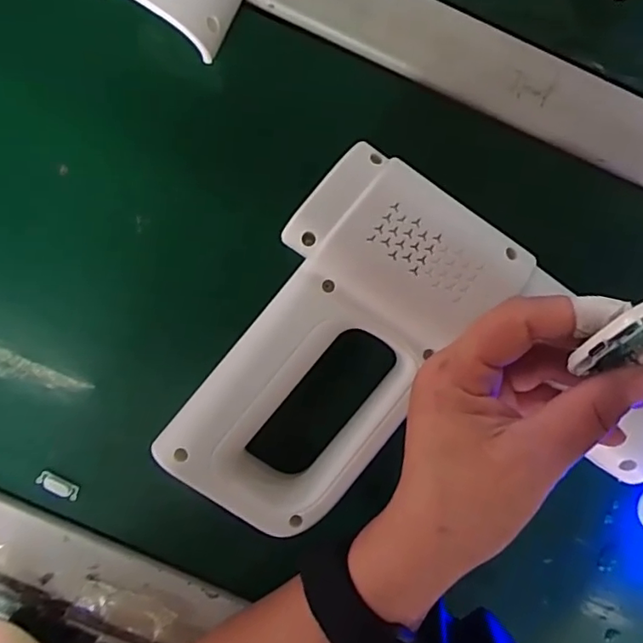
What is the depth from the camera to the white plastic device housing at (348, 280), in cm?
26.3
